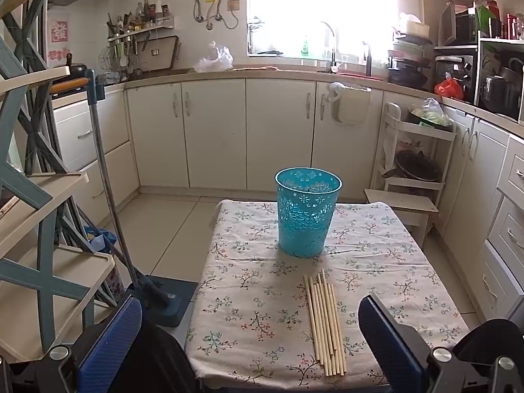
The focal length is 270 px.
### The mop at pixel <168, 303> doesn't move. Which way, right or left, does the turquoise perforated plastic holder at pixel <307, 211> need to travel in the image to reach it?
Left.

### Where is the floral cloth at pixel <245, 287> vertically in the frame compared to the turquoise perforated plastic holder at pixel <307, 211>, up or down?
Down.

### With fingers that open to 4.7 centimetres, is the turquoise perforated plastic holder at pixel <307, 211> too wide for the gripper to close around it?
Yes.

### where is the mop at pixel <168, 303> relative to the floral cloth at pixel <245, 287> in camera left/right, up/down, forward/back terms? (in centimeters)
Left 28.2 centimetres, down 17.1 centimetres and forward 41.9 centimetres.

### To end up at the mop at pixel <168, 303>, does the turquoise perforated plastic holder at pixel <307, 211> have to move farther from the camera or closer to it?
Farther.

